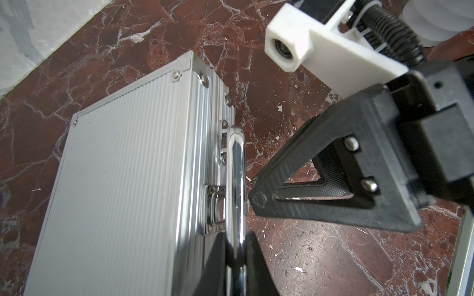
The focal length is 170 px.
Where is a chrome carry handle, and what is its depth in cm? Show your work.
Pixel: (236, 198)
Edge pixels: (225, 210), (246, 210)
Size in the image = 246 - 225 = 21 px
Real size ≈ 1.1 cm
Depth = focal length * real size / size in the image = 170 * 1.1 / 21 = 8.9 cm
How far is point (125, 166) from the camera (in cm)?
12.2
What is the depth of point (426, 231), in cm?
24.2
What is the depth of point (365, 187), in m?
0.09
